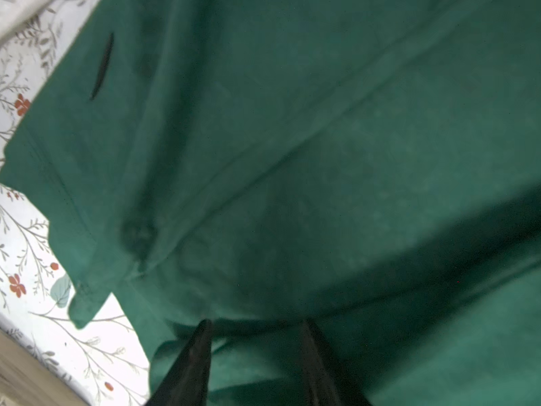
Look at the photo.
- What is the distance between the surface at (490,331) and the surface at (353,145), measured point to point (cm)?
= 7.5
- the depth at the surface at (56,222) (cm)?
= 13.7
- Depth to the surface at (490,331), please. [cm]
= 8.2
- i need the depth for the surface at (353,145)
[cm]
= 9.0
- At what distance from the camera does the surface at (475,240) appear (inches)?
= 3.4
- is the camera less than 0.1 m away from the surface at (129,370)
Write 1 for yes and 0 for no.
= 0
